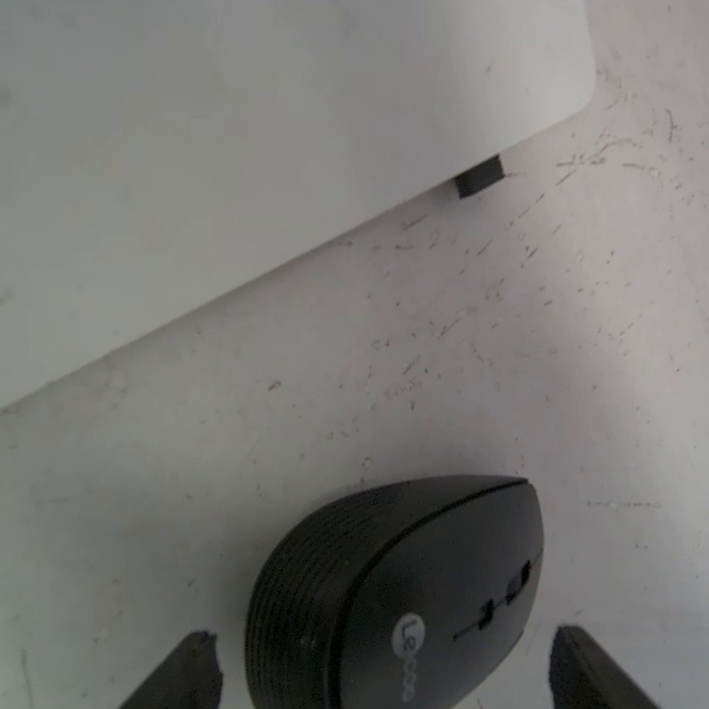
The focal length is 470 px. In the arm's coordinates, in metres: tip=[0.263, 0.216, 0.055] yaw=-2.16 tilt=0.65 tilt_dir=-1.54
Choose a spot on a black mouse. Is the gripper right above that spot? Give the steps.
Black mouse: pixel (394, 615)
Spot straight below the gripper: (367, 636)
Error right in the picture ~ 0.007 m
Error up in the picture ~ 0.001 m
Picture right, in the arm's axes = (cos(yaw), sin(yaw)) = (cos(-2.16), sin(-2.16)) = (-0.556, -0.831)
Picture up, in the arm's axes = (-sin(yaw), cos(yaw)) = (0.831, -0.556)
Move = error right * picture right + error up * picture up = 0.007 * (-0.556, -0.831) + 0.001 * (0.831, -0.556) = (-0.003, -0.006) m
New position = tip + move = (0.263, 0.216) + (-0.003, -0.006) = (0.260, 0.210) m
Length of the move = sqrt((-0.003)**2 + (-0.006)**2) = 0.007 m
Lined up (within 0.02 m)? 0.007 < 0.02, so yes
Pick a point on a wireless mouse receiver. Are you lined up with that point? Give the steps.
Wireless mouse receiver: pixel (478, 178)
Spot straight below the gripper: (367, 636)
Error right in the picture ~ 0.045 m
Error up in the picture ~ 0.101 m
Picture right, in the arm's axes = (cos(yaw), sin(yaw)) = (cos(-2.16), sin(-2.16)) = (-0.556, -0.831)
Picture up, in the arm's axes = (-sin(yaw), cos(yaw)) = (0.831, -0.556)
Move = error right * picture right + error up * picture up = 0.045 * (-0.556, -0.831) + 0.101 * (0.831, -0.556) = (0.059, -0.094) m
New position = tip + move = (0.263, 0.216) + (0.059, -0.094) = (0.322, 0.122) m
Length of the move = sqrt(0.059**2 + (-0.094)**2) = 0.111 m
Lined up (within 0.02 m)? 0.111 >= 0.02, so no
